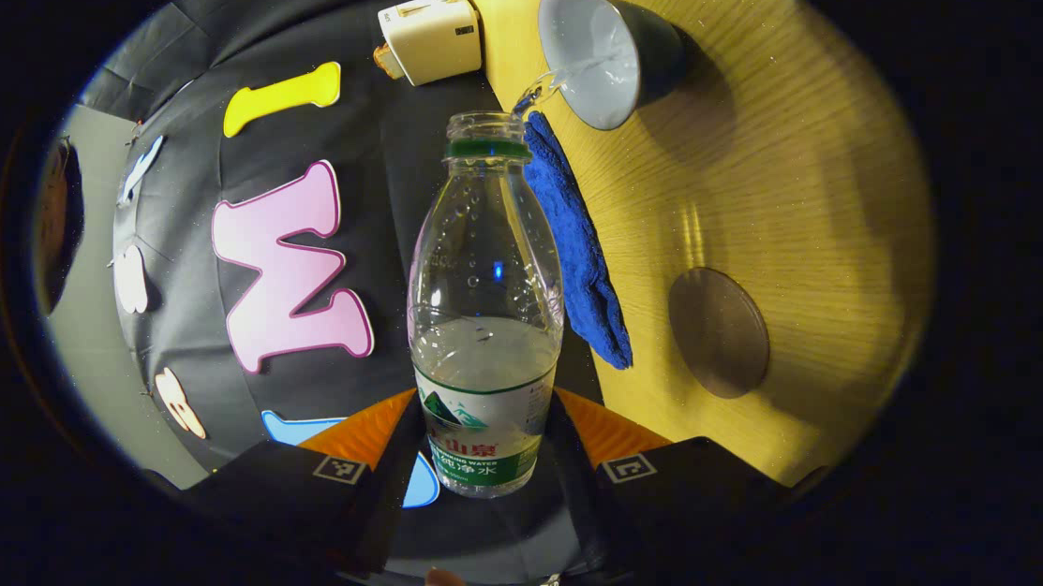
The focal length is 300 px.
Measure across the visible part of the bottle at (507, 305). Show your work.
Actual size ≈ 5.6 cm
Edge pixels: (408, 305), (562, 305)
Size in the image = 562 - 408 = 154 px
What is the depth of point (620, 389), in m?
0.357
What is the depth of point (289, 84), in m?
0.441
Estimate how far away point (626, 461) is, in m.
0.065
